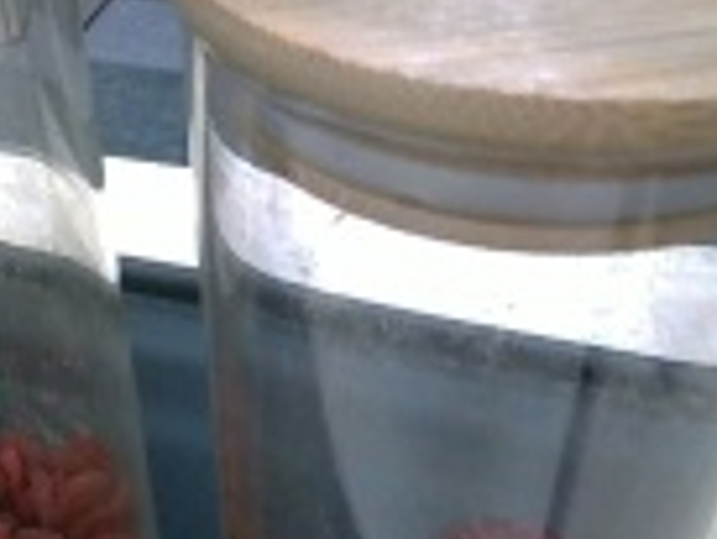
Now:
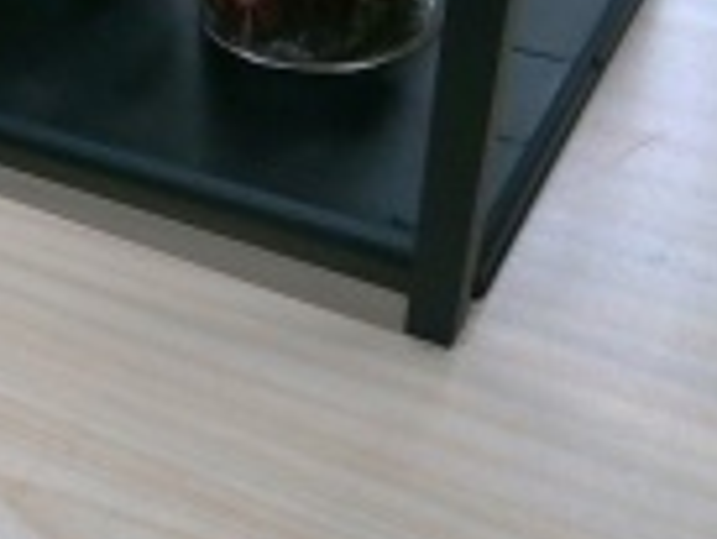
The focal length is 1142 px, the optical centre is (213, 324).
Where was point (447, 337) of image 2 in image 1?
out of view
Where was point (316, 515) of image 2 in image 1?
out of view
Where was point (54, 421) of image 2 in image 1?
out of view
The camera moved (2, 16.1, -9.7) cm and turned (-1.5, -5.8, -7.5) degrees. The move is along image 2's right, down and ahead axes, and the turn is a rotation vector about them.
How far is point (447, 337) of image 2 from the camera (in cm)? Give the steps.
In image 1: out of view, so can't triangulate
Depth: about 22.1 cm
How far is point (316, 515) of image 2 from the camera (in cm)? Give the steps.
In image 1: out of view, so can't triangulate
Depth: about 19.5 cm
